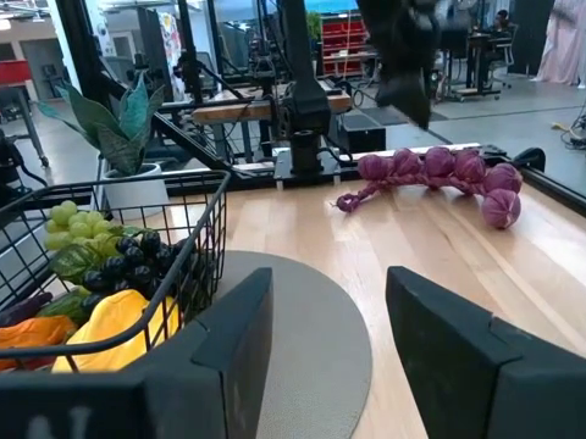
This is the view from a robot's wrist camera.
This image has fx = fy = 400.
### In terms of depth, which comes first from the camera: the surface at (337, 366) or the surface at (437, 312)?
The surface at (437, 312)

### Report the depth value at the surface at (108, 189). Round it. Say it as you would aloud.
Sixty-eight centimetres

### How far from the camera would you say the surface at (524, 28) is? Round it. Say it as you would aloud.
Five hundred twenty-three centimetres

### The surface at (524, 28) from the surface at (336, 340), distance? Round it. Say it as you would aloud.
Six hundred forty centimetres

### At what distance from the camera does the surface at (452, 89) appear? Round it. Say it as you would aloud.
Five hundred twenty-four centimetres

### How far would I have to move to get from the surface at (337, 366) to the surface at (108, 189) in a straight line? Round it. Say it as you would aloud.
Fifty-four centimetres

